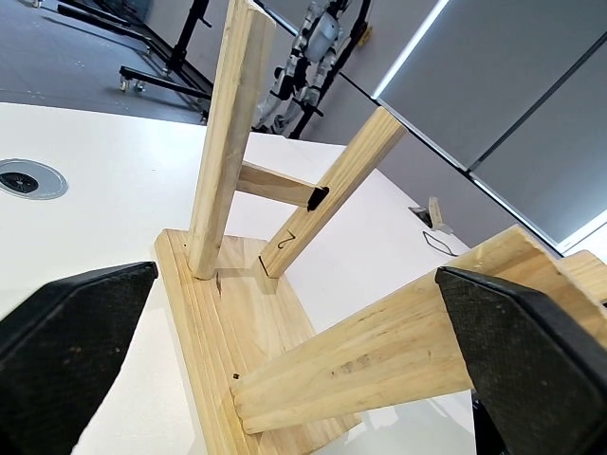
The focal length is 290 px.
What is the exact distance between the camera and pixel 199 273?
268 mm

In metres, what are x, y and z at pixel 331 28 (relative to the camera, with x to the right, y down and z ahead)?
(0.172, -1.337, 1.761)

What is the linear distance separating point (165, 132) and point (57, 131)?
16.6 centimetres

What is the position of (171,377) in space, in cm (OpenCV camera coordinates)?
(-10.2, 10.0, 22.3)

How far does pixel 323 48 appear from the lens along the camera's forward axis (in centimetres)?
183.7

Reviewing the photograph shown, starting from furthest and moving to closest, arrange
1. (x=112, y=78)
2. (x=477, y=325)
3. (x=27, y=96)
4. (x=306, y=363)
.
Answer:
(x=112, y=78)
(x=27, y=96)
(x=306, y=363)
(x=477, y=325)

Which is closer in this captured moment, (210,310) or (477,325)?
(477,325)

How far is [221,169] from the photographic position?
8.13 inches

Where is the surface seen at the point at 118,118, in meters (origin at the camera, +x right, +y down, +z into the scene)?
(-0.278, -0.194, 0.434)

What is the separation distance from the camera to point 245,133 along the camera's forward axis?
19.6cm

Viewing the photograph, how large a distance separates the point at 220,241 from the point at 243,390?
0.120 metres

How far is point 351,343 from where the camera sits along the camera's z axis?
0.146 metres

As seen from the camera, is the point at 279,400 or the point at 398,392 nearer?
the point at 398,392

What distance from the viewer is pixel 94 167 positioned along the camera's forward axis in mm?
337

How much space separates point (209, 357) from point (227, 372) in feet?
0.059

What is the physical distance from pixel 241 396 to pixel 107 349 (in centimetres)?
15.1

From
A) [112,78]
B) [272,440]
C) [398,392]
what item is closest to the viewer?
[398,392]

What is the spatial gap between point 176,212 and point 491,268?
0.347 metres

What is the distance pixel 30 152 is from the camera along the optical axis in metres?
0.298

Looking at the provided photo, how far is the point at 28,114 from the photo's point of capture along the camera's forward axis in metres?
0.334

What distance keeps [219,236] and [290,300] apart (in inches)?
4.92

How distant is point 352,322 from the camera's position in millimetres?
147

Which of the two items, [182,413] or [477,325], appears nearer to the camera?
[477,325]
